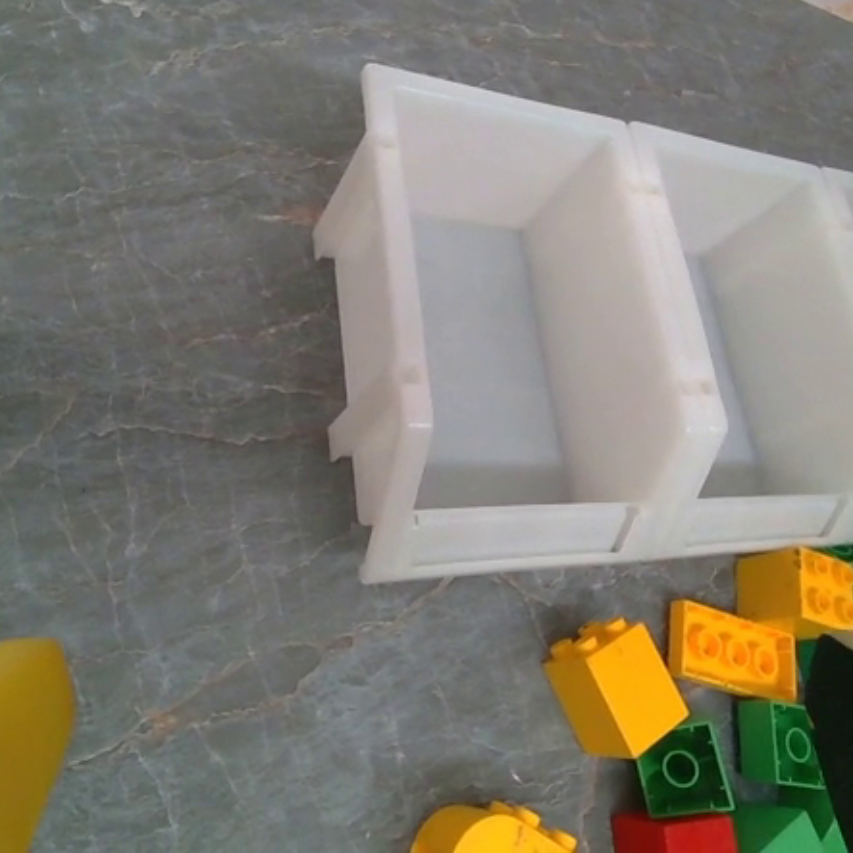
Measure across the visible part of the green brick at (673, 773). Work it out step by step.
Physical size ≈ 3.1 cm
Opposite edges: (642, 782), (721, 762)
Size in the image = √((721 − 642)² + (782 − 762)²) = 81 px
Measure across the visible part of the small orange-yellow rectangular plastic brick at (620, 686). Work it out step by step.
Physical size ≈ 4.3 cm
Opposite edges: (566, 714), (664, 664)
Size in the image = √((664 − 566)² + (714 − 664)²) = 110 px
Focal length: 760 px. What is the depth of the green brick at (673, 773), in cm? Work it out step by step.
Distance from the camera = focal length × physical size ÷ size in the image = 760 × 3.1 ÷ 81 = 29.1 cm
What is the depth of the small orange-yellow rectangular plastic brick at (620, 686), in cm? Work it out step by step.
Distance from the camera = focal length × physical size ÷ size in the image = 760 × 4.3 ÷ 110 = 29.7 cm
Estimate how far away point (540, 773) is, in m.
0.287
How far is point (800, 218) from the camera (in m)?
0.371
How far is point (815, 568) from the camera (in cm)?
32.8
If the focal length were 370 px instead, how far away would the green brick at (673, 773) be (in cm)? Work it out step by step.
Distance from the camera = focal length × physical size ÷ size in the image = 370 × 3.1 ÷ 81 = 14.2 cm
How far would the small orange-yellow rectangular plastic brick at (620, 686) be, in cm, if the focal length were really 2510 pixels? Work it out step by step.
Distance from the camera = focal length × physical size ÷ size in the image = 2510 × 4.3 ÷ 110 = 98.1 cm
